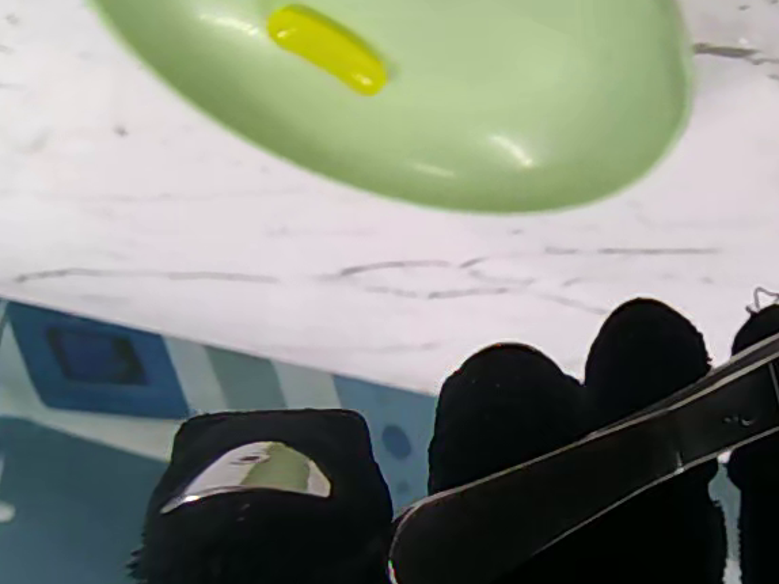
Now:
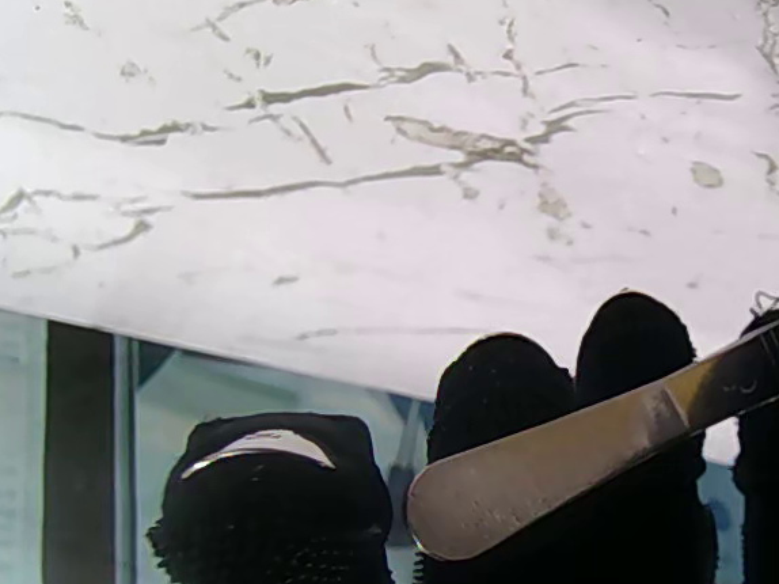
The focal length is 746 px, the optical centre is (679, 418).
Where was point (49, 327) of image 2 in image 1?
out of view
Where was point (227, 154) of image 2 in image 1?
out of view
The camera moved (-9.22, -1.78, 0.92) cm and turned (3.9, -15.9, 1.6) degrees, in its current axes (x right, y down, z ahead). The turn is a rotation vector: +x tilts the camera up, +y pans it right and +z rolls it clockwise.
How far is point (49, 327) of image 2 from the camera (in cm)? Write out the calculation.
In image 1: out of view, so can't triangulate
Estimated depth ≈ 48.1 cm
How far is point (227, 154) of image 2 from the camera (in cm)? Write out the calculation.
In image 1: out of view, so can't triangulate
Estimated depth ≈ 18.7 cm
